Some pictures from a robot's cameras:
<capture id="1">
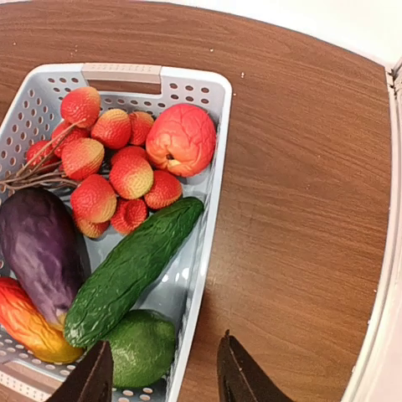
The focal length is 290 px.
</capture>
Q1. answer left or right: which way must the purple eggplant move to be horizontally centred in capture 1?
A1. Right.

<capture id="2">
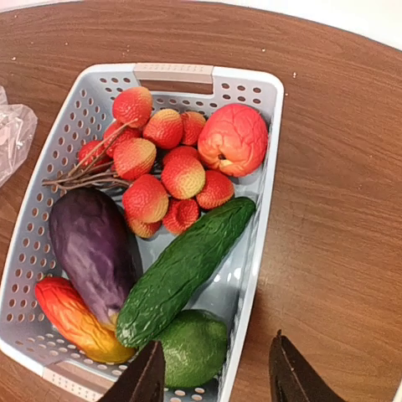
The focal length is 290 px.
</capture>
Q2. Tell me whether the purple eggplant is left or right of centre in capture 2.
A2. Left.

